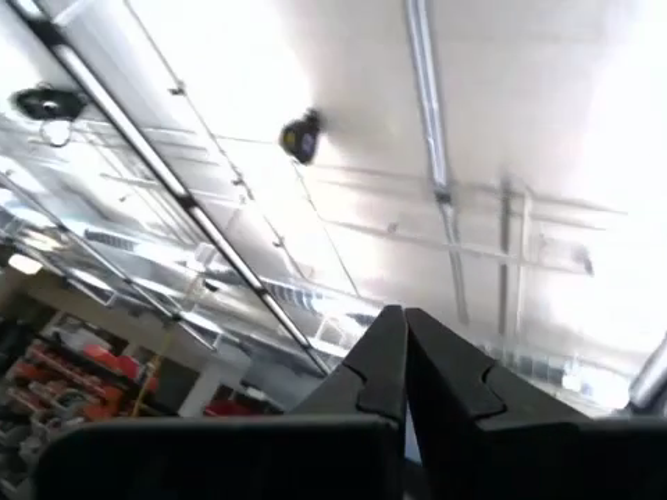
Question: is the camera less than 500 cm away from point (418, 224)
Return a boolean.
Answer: True

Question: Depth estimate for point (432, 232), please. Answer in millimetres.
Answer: ~3017 mm.

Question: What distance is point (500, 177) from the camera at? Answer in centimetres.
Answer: ~224.2 cm.

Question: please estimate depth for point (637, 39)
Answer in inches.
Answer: ~56.9 in.

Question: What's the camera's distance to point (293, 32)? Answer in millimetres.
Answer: ~2135 mm.

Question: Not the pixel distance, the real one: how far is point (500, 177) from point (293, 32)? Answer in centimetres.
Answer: ~123.0 cm.

